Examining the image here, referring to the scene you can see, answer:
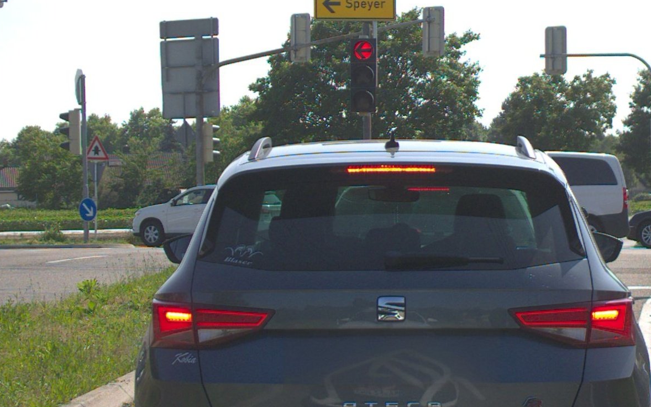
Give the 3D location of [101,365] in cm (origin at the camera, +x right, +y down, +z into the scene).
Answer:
(-151, 108, 1283)

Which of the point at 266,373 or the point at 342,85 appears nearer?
the point at 266,373

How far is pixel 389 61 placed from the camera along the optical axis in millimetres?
69572

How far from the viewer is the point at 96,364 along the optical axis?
500 inches

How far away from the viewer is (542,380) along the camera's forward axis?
19.7 ft

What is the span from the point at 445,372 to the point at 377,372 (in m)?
0.22

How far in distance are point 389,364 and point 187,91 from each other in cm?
4947

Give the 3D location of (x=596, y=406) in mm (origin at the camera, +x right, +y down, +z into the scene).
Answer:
(876, 653, 6100)

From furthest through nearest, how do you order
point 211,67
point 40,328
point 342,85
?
point 342,85, point 211,67, point 40,328

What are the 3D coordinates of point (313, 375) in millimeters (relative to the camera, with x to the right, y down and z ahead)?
(-38, 525, 5831)

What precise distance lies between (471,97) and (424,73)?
1.97m

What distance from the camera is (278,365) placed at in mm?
6061

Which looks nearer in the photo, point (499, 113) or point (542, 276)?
point (542, 276)

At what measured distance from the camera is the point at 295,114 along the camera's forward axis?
2779 inches

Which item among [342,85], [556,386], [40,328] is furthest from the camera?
[342,85]

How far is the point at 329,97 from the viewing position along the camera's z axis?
69.5 meters

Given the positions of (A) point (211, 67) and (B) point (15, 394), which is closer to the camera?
(B) point (15, 394)

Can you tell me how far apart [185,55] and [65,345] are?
1655 inches

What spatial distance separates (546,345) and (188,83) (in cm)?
4955

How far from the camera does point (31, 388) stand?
1125 centimetres

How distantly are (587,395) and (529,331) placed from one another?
0.29 meters

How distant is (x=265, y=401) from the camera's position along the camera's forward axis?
6.05m

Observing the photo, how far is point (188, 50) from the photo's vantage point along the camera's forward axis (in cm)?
5518
